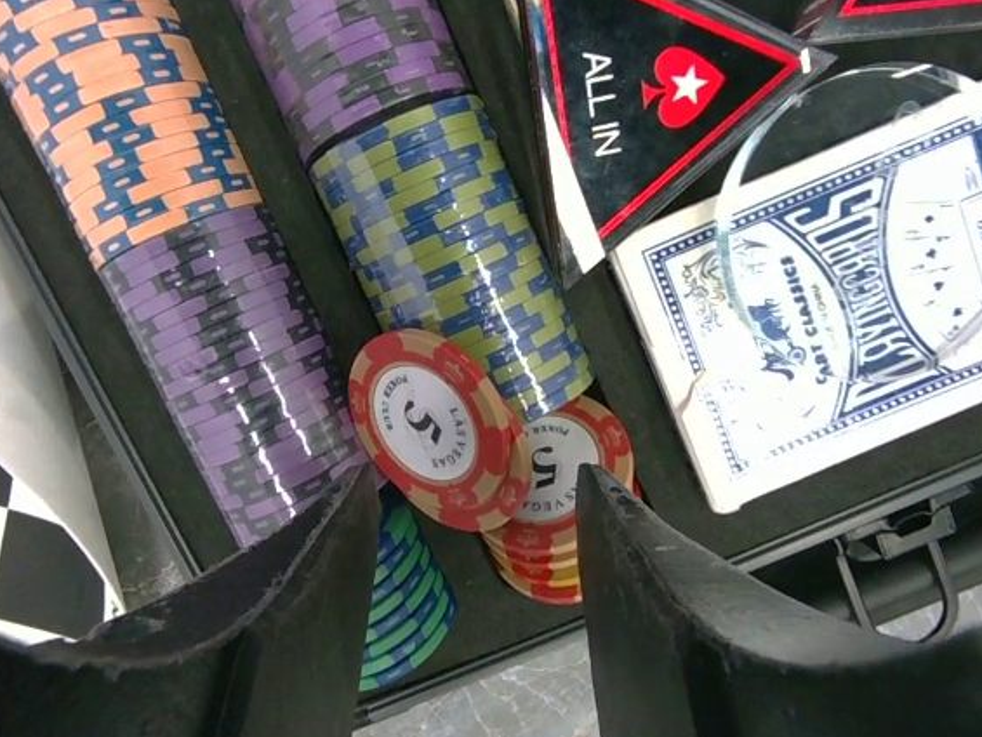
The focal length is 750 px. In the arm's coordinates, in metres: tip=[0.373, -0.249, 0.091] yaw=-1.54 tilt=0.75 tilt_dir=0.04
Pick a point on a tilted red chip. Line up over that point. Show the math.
Tilted red chip: pixel (433, 426)
Going straight down, the gripper lands at: (476, 482)
Error right in the picture ≈ -0.009 m
Error up in the picture ≈ 0.010 m
Picture right, in the arm's axes = (cos(yaw), sin(yaw)) = (cos(-1.54), sin(-1.54)) = (0.031, -1.000)
Picture up, in the arm's axes = (-sin(yaw), cos(yaw)) = (1.000, 0.031)
Move = error right * picture right + error up * picture up = -0.009 * (0.031, -1.000) + 0.010 * (1.000, 0.031) = (0.010, 0.009) m
Target = tip + move = (0.373, -0.249) + (0.010, 0.009) = (0.383, -0.240) m
Length of the move = sqrt(0.010^2 + 0.009^2) = 0.013 m
Lined up to begin with (within 0.02 m)? 0.013 < 0.02, so yes
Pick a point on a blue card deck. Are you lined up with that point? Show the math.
Blue card deck: pixel (850, 301)
Going straight down, the gripper lands at: (476, 482)
Error right in the picture ≈ 0.079 m
Error up in the picture ≈ 0.036 m
Picture right, in the arm's axes = (cos(yaw), sin(yaw)) = (cos(-1.54), sin(-1.54)) = (0.031, -1.000)
Picture up, in the arm's axes = (-sin(yaw), cos(yaw)) = (1.000, 0.031)
Move = error right * picture right + error up * picture up = 0.079 * (0.031, -1.000) + 0.036 * (1.000, 0.031) = (0.038, -0.078) m
Target = tip + move = (0.373, -0.249) + (0.038, -0.078) = (0.411, -0.327) m
Length of the move = sqrt(0.038^2 + (-0.078)^2) = 0.087 m
Lined up (within 0.02 m)? 0.087 >= 0.02, so no
